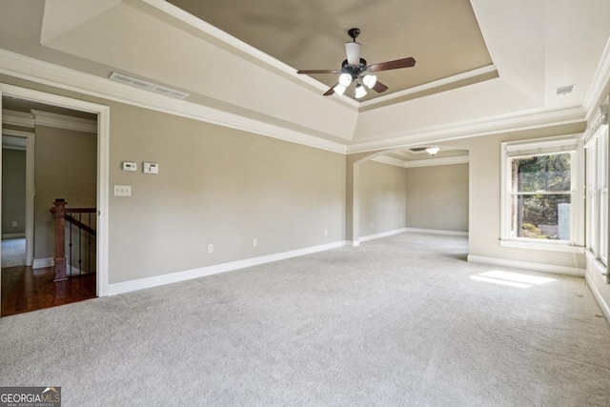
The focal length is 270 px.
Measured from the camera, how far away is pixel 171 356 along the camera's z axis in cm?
214

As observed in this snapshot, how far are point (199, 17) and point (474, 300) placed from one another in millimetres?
4556

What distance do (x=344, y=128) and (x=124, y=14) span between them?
430cm

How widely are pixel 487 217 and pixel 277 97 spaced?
175 inches

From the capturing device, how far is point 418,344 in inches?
91.5

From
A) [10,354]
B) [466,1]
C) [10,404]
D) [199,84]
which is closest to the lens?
[10,404]

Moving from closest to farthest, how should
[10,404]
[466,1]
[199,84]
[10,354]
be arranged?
[10,404]
[10,354]
[466,1]
[199,84]

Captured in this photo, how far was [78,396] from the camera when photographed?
1.71m

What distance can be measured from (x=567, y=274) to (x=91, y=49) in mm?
7195

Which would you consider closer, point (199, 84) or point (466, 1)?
point (466, 1)

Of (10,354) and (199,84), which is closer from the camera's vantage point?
(10,354)

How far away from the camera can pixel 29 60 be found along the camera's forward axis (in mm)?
2883

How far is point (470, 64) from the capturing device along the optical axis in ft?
12.7

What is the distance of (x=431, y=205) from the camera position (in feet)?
32.4

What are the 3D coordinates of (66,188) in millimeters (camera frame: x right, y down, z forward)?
(-4409, -282, 5020)

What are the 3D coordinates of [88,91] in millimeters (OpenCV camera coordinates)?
(-2635, -1367, 3303)

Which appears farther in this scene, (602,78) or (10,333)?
(602,78)

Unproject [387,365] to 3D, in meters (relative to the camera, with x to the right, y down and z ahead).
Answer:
(0.62, 1.21, 2.03)

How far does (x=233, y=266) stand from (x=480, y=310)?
12.0 ft

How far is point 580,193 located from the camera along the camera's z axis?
168 inches

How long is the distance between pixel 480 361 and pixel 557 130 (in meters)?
4.44

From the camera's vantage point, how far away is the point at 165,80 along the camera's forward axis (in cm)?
343

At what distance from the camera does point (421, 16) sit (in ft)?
9.46
